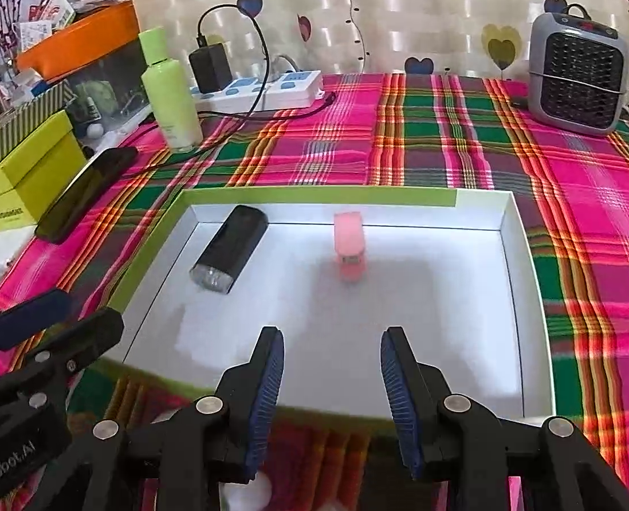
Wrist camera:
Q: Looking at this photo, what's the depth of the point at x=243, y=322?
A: Approx. 21.0 cm.
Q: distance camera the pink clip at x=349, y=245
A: Approx. 20.6 cm.
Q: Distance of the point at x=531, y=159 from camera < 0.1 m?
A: No.
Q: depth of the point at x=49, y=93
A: Approx. 37.4 cm.
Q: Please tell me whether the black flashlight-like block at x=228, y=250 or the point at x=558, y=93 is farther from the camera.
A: The point at x=558, y=93.
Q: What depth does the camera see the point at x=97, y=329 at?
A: Approx. 12.9 cm.
